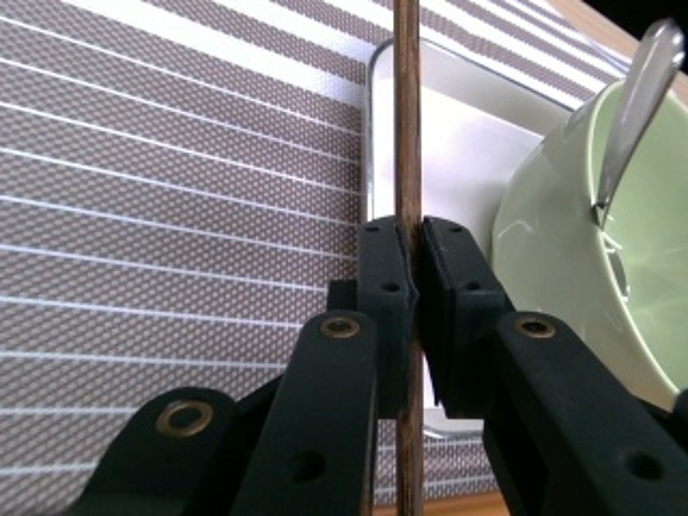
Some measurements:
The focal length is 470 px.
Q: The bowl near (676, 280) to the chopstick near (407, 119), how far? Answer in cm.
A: 16.6 cm.
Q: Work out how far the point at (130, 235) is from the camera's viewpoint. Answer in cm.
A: 13.0 cm.
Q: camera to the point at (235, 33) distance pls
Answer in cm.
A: 16.6 cm.
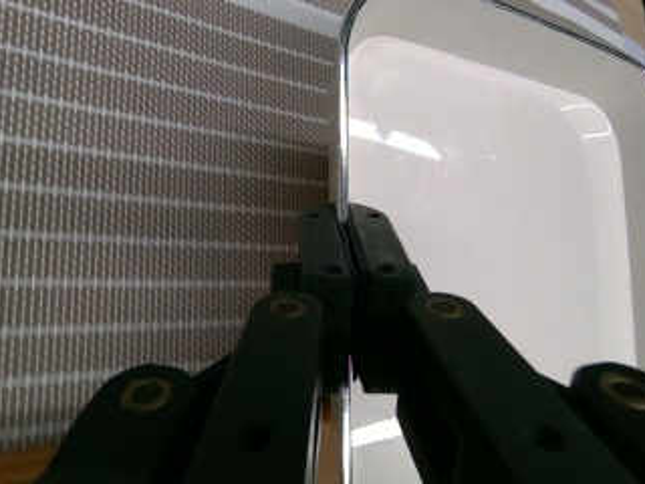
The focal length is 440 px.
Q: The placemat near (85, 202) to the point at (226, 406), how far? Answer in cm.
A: 9.2 cm.
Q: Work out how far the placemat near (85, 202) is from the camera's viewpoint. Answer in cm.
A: 12.0 cm.
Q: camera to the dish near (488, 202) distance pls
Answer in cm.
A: 14.7 cm.
